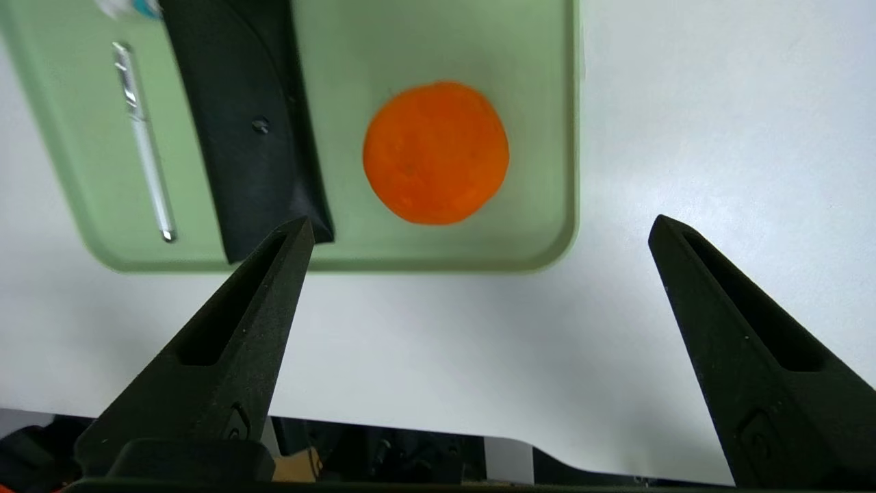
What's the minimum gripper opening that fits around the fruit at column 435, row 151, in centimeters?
approx. 7.1 cm
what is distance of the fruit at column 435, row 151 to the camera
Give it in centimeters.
approx. 20.0 cm
